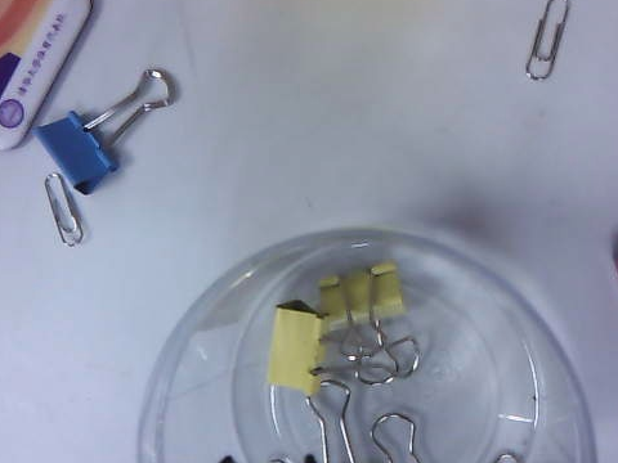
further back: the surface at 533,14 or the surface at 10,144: The surface at 10,144.
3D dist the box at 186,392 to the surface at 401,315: 3.0 in.
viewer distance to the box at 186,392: 7.8 in.
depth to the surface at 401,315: 7.4 in.
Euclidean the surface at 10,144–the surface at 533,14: 7.3 in.
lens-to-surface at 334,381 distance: 7.4 in.
